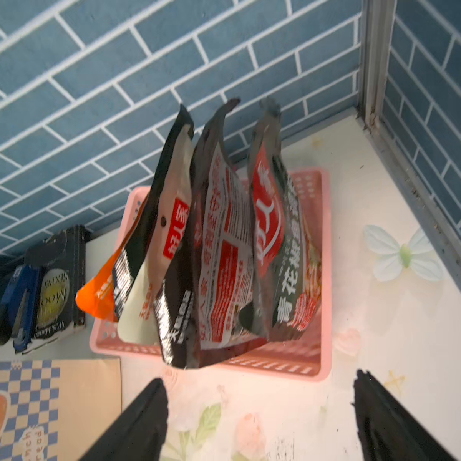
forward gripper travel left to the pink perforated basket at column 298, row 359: 0.194 m
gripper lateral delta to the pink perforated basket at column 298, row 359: right: 0.060 m
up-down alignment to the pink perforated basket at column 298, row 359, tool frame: down: 0.217 m
